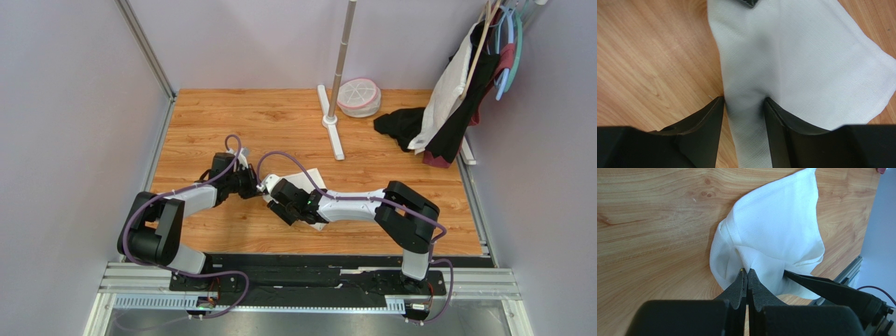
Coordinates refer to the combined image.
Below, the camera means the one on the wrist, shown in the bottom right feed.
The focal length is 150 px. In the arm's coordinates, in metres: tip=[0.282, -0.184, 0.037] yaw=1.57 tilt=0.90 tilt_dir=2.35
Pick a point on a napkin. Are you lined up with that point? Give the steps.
Napkin: at (772, 227)
Spot straight below the gripper: (729, 264)
Error right in the picture ≈ 0.070 m
Error up in the picture ≈ 0.036 m
Picture right, in the arm's axes = (cos(yaw), sin(yaw)) = (cos(1.57), sin(1.57)) = (0.001, 1.000)
Picture up, in the arm's axes = (-sin(yaw), cos(yaw)) = (-1.000, 0.001)
Move = error right · picture right + error up · picture up = 0.070 · (0.001, 1.000) + 0.036 · (-1.000, 0.001) = (-0.036, 0.070) m
Goal = tip + move = (0.282, -0.184) + (-0.036, 0.070) = (0.246, -0.114) m
Distance to move = √((-0.036)² + 0.070²) = 0.079 m
Lined up (within 0.02 m)? 0.079 ≥ 0.02, so no
